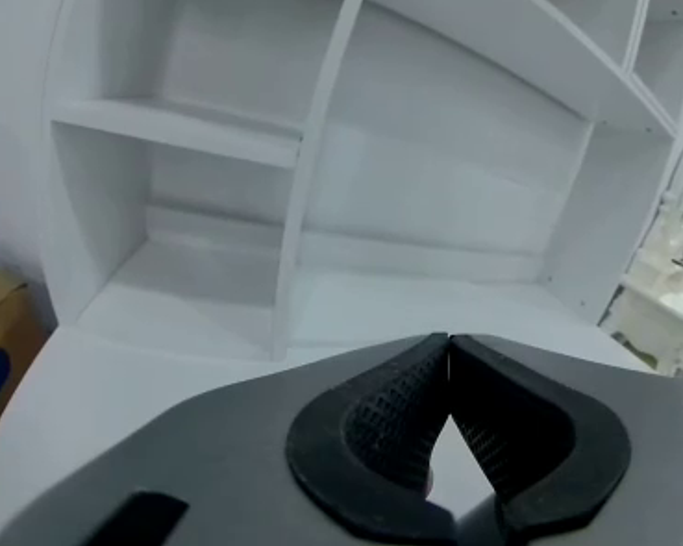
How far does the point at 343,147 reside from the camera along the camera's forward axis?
471 mm

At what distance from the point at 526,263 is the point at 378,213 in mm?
461

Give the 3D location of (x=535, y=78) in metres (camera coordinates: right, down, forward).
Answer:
(0.369, -0.384, 0.373)

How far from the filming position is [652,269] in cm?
73.8

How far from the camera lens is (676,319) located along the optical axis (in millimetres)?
580

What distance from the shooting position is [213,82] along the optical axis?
393 mm

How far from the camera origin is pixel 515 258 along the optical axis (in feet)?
2.124

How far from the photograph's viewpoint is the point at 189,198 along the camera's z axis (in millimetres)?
493

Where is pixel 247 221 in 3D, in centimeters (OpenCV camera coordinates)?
(-17.4, -8.8, 52.5)

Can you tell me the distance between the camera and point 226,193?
1.627 feet

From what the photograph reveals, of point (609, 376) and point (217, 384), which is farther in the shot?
point (217, 384)

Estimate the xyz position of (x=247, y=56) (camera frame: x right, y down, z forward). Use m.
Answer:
(-0.175, -0.323, 0.374)

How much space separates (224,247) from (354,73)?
38.6cm

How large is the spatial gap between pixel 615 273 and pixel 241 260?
2.654ft

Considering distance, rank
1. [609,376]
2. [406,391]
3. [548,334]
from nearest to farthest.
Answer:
[609,376] < [406,391] < [548,334]

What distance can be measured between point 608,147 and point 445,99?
1.548 ft

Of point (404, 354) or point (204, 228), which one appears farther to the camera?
point (204, 228)

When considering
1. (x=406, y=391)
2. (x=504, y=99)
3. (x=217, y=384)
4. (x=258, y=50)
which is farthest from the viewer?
(x=504, y=99)

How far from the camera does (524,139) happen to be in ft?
1.581

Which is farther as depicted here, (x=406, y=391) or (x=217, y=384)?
(x=217, y=384)

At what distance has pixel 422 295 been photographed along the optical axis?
1.866ft

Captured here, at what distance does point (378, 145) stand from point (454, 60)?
0.731 ft

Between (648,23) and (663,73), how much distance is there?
0.543ft
